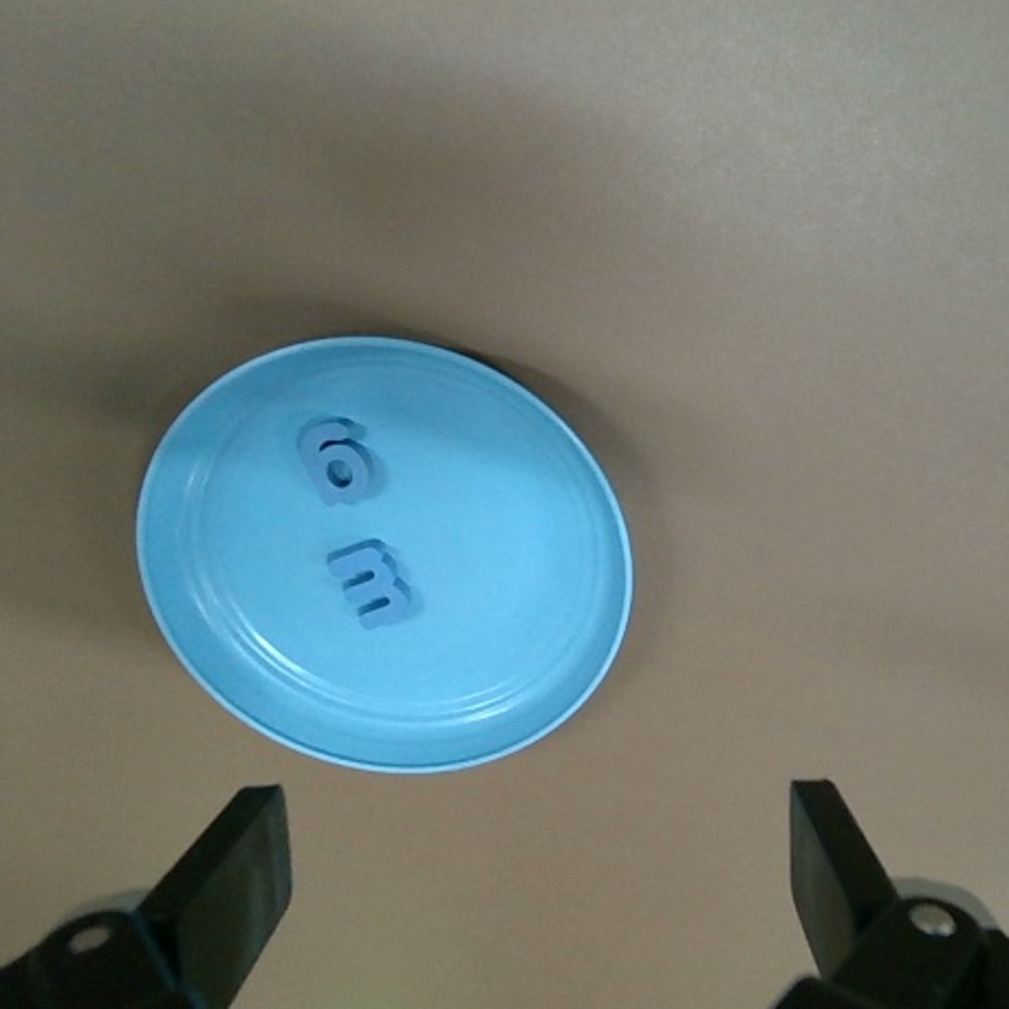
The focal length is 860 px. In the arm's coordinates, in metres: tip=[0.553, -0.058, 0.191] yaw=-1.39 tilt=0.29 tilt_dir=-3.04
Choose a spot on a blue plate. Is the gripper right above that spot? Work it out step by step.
Blue plate: pixel (384, 551)
Spot straight below the gripper: (574, 458)
Offset right in the picture: about -0.079 m
Offset up in the picture: about -0.044 m
Picture right, in the arm's axes = (cos(yaw), sin(yaw)) = (cos(-1.39), sin(-1.39)) = (0.180, -0.984)
Picture up, in the arm's axes = (-sin(yaw), cos(yaw)) = (0.984, 0.180)
Move = offset right * picture right + offset up * picture up = -0.079 * (0.180, -0.984) + (-0.044) * (0.984, 0.180) = (-0.058, 0.070) m
Goal = tip + move = (0.553, -0.058) + (-0.058, 0.070) = (0.495, 0.012) m
Distance to move = sqrt((-0.058)^2 + 0.070^2) = 0.091 m
Lined up (within 0.02 m)? 0.091 >= 0.02, so no
